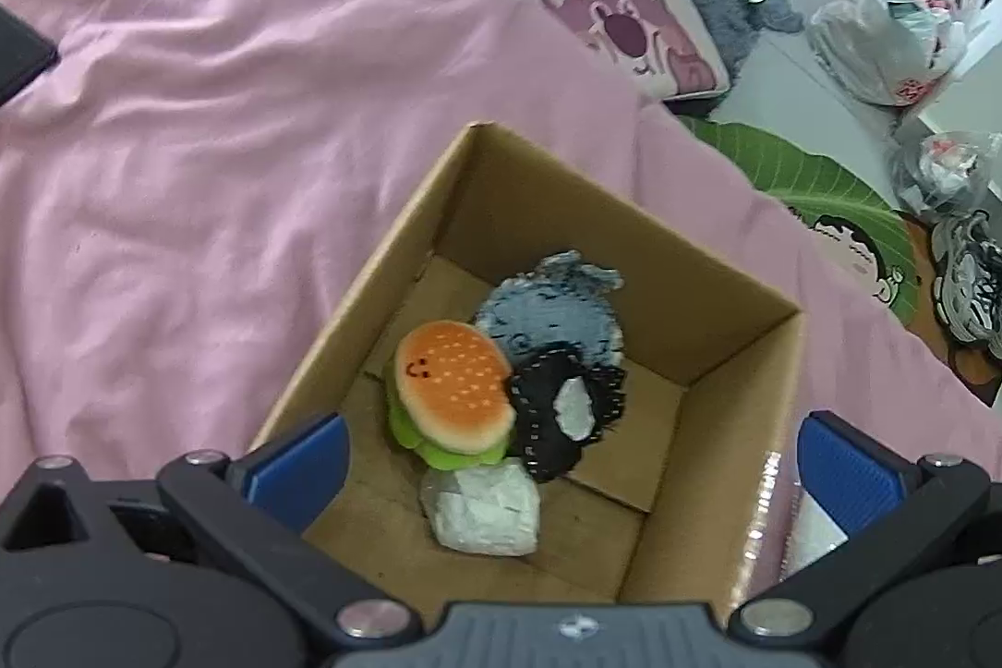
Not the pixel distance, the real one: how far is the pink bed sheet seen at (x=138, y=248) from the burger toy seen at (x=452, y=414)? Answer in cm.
15.8 centimetres

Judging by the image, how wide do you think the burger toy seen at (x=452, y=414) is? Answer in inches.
1.7 inches

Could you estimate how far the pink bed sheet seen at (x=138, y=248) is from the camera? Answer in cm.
25.4 centimetres

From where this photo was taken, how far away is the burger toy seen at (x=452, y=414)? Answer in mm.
230 millimetres

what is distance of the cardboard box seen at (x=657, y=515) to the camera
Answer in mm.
266 millimetres

